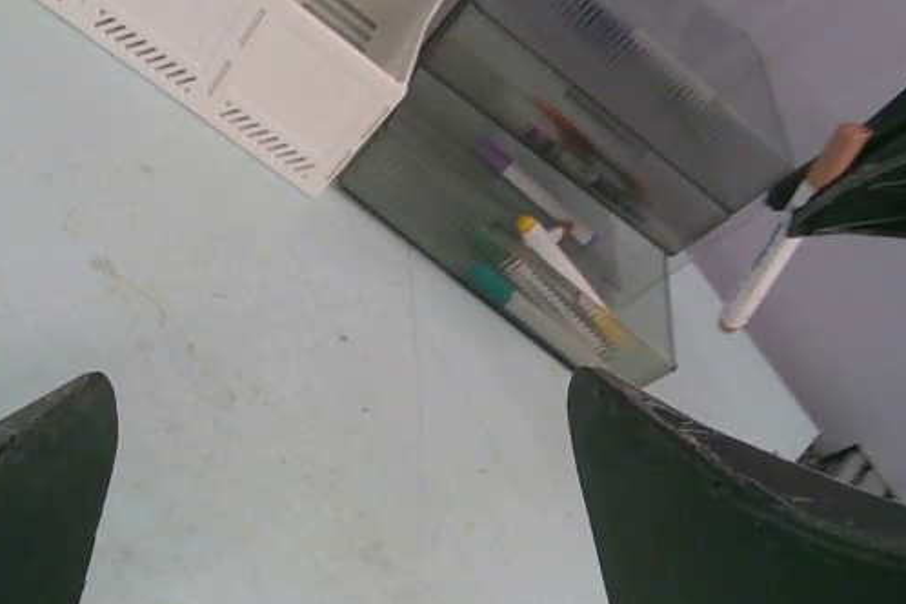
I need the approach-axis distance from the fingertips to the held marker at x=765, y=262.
About 167 mm
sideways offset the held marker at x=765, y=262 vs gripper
Right by 203 mm
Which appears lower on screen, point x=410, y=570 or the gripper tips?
Point x=410, y=570
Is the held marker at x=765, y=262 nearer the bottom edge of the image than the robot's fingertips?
No
